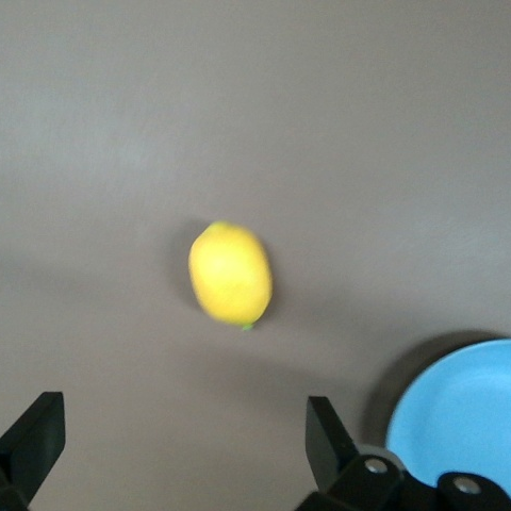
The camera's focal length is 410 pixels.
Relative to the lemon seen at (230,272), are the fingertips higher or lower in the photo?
The fingertips are lower in the photo.

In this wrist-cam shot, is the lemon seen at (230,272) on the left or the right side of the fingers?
Right for the lemon seen at (230,272).

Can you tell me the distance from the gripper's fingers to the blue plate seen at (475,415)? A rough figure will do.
The gap is 0.33 m.

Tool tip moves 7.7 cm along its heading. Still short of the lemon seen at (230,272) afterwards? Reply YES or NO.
YES

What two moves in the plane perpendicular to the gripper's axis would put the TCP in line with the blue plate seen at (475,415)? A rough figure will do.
The gripper should go 0.25 m right and 0.09 m down.

